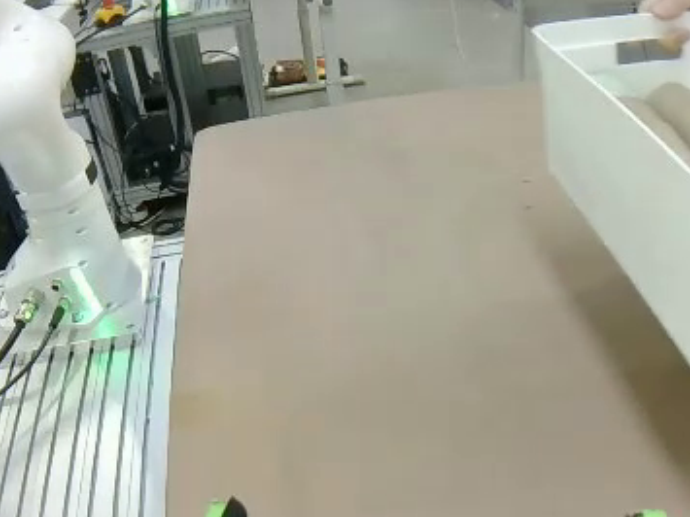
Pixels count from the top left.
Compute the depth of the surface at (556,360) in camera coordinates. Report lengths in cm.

60.4 cm

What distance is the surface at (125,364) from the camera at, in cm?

87.7 cm

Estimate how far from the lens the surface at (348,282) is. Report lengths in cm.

72.8 cm

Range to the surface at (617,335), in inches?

24.3 in

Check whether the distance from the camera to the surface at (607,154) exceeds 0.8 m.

no

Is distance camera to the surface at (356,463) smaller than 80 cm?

yes

